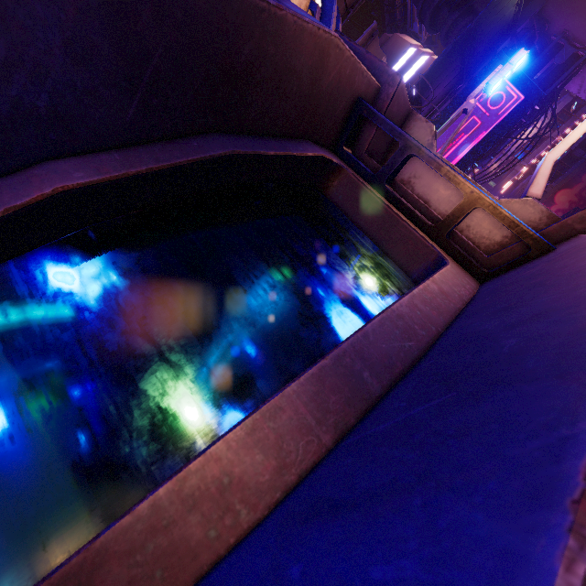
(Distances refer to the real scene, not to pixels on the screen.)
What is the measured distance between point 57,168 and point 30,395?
80 centimetres

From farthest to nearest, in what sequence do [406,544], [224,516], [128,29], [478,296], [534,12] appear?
[534,12], [478,296], [128,29], [224,516], [406,544]

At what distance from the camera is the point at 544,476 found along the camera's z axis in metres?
0.39

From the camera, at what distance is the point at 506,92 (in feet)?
66.6

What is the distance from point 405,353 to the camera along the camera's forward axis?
40.1 inches

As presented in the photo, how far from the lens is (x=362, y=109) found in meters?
2.09

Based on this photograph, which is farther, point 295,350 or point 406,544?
point 295,350

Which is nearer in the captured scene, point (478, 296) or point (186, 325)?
point (186, 325)

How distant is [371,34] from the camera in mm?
9000

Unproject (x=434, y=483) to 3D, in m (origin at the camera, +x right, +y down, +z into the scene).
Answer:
(0.23, 0.32, 0.49)

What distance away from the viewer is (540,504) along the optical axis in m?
0.36

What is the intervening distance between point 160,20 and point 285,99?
717mm

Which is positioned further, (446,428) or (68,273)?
(68,273)

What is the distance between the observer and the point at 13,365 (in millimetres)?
958

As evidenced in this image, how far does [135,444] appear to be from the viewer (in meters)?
0.89

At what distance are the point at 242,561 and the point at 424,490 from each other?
40cm

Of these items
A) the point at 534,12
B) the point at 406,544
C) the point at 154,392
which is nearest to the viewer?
the point at 406,544

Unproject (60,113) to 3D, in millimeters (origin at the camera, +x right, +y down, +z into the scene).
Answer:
(-828, -642, 1045)

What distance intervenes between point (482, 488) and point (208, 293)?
3.31ft

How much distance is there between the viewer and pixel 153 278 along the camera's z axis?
1.16 metres

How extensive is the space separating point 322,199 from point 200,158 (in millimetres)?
963

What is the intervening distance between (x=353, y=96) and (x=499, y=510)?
237 centimetres

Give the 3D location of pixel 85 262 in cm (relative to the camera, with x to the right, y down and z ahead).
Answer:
(-81, -12, 114)
